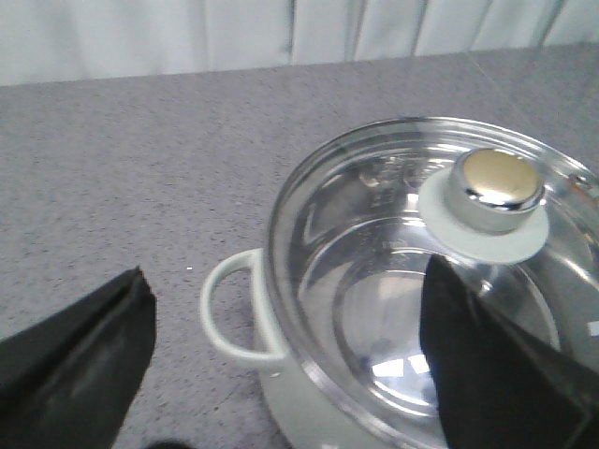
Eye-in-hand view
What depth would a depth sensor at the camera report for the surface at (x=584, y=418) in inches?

~2.5 inches

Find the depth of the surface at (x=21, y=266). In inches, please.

~16.4 inches

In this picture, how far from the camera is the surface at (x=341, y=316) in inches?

~13.1 inches

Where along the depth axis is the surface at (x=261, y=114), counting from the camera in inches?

~23.1 inches

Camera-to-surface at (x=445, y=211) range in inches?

~9.6 inches

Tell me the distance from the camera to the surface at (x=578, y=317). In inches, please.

~12.1 inches

